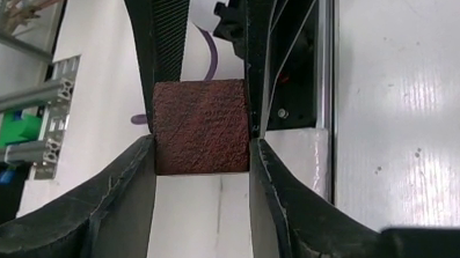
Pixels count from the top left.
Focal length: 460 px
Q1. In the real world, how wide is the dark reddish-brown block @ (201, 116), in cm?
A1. I'd put it at 3.0 cm.

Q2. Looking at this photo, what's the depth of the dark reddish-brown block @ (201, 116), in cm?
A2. It's roughly 14.6 cm from the lens.

